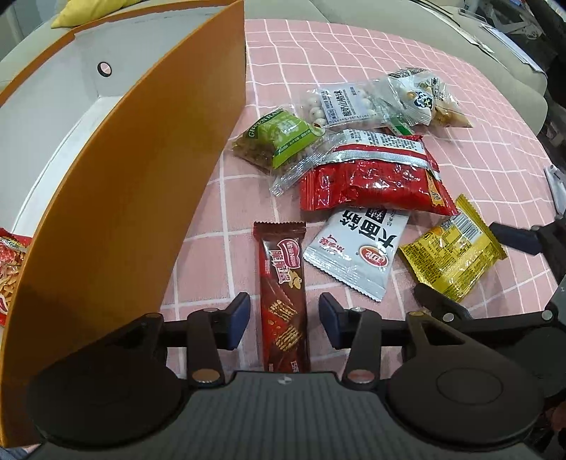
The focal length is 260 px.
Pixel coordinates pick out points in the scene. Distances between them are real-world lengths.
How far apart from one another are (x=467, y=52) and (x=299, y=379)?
0.876 m

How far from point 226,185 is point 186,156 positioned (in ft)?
0.179

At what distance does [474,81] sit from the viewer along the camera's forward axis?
36.1 cm

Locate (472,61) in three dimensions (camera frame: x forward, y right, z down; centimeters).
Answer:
(47.2, 52.8, -49.1)

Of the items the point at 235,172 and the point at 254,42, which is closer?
the point at 235,172

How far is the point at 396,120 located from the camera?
22.2 centimetres

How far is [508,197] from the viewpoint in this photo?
0.229m

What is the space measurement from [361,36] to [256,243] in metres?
0.434

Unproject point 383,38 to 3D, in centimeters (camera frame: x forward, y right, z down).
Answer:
(37.0, 18.7, -37.6)

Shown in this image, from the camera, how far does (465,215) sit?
0.182 meters

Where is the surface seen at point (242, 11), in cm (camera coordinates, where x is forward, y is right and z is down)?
(15.0, -3.4, -17.8)

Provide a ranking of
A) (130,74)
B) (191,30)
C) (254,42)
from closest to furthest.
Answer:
(191,30) → (130,74) → (254,42)

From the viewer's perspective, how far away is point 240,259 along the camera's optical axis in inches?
6.93

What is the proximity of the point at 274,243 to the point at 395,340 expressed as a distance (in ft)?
0.334

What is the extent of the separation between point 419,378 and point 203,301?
0.138 meters

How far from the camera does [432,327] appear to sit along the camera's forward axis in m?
0.081

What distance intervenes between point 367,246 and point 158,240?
0.447ft

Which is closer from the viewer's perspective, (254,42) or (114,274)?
(114,274)

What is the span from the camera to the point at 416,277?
7.13 inches

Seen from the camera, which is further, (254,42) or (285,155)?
(254,42)

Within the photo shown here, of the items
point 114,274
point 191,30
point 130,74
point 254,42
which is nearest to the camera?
point 114,274

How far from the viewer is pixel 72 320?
72 millimetres

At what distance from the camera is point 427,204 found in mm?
173
